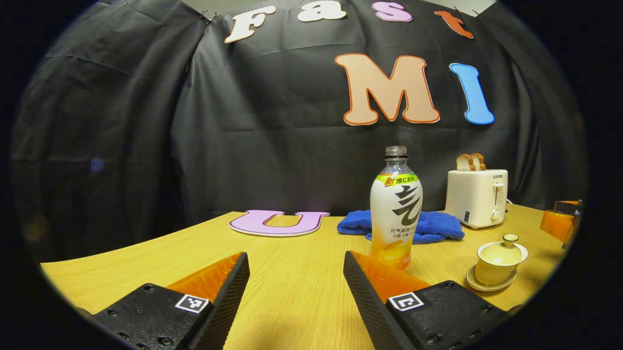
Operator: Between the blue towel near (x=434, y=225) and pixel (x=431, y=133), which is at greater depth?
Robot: pixel (x=431, y=133)
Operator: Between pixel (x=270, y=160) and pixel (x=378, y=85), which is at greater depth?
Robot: pixel (x=270, y=160)
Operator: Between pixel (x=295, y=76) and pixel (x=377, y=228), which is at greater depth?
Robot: pixel (x=295, y=76)
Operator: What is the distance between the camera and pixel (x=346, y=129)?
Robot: 27.5 in
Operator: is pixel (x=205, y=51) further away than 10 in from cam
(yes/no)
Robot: yes
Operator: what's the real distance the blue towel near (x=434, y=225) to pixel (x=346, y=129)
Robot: 18.9 in
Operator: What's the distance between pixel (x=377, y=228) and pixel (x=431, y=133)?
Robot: 24.0 in
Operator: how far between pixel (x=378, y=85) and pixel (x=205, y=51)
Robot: 37.0 in
